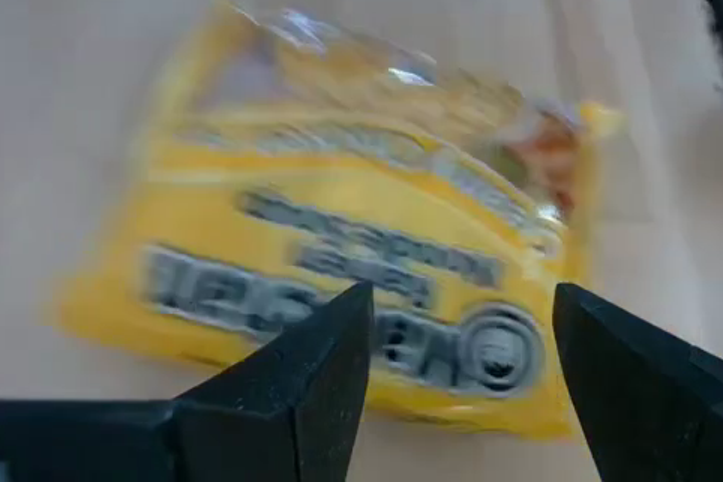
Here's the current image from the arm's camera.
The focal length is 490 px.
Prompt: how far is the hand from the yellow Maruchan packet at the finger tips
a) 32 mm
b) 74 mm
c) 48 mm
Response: c)

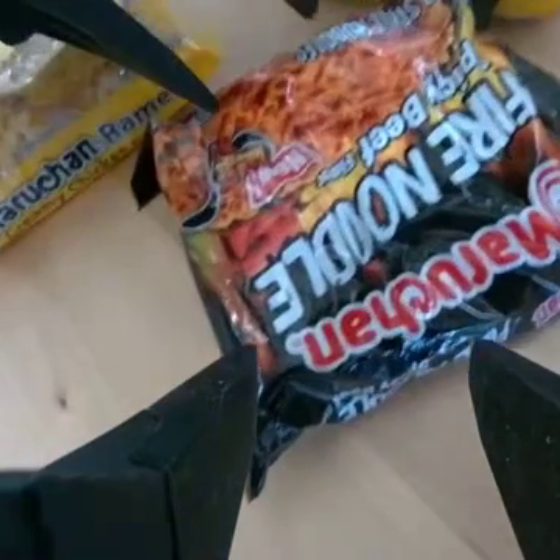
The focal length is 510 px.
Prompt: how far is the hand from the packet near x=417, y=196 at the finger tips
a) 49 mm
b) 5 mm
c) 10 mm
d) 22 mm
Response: a)

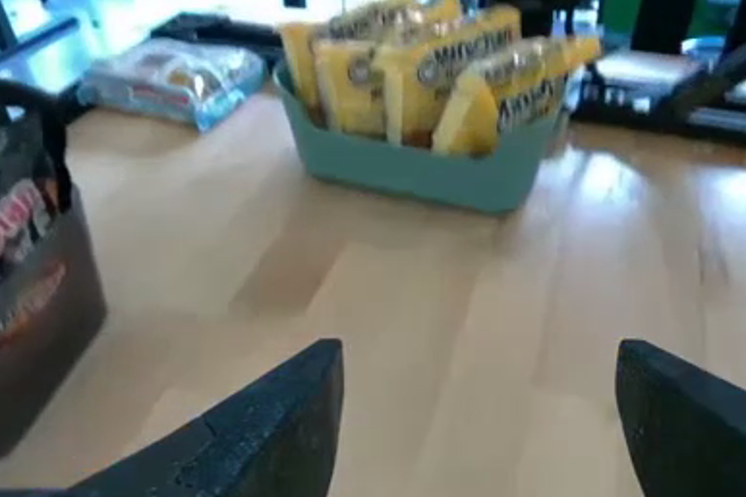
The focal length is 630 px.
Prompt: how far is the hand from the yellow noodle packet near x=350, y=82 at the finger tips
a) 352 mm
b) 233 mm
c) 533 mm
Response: a)

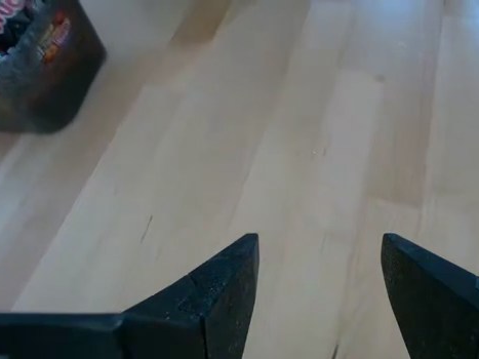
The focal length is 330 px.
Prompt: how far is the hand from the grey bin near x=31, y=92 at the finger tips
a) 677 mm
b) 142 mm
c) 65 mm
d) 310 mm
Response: d)

